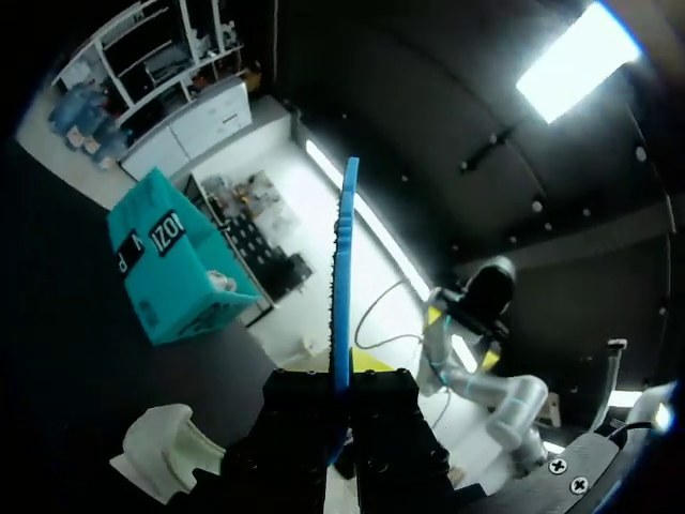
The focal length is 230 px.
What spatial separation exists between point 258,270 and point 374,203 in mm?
1883

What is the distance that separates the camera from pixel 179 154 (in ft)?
7.296

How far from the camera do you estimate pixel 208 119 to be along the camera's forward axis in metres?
2.088

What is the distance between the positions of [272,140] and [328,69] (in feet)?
5.108

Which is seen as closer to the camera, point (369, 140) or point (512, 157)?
point (512, 157)

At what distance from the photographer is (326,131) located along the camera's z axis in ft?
10.494

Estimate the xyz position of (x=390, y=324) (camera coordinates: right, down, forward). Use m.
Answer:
(0.719, 0.948, 3.304)

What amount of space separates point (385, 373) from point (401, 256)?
10.269 ft

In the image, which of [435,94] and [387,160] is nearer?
[435,94]

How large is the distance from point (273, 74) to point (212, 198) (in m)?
2.272

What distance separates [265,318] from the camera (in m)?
2.952

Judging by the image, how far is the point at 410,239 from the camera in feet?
10.651

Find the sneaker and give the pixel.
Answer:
(164,451)

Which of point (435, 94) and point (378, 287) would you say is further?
point (378, 287)

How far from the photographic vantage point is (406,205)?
10.857 feet

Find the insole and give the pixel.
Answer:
(343, 269)

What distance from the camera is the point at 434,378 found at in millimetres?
615

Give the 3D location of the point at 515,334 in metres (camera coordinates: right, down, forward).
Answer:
(2.933, 1.223, 2.877)

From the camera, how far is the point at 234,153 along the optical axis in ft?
9.692
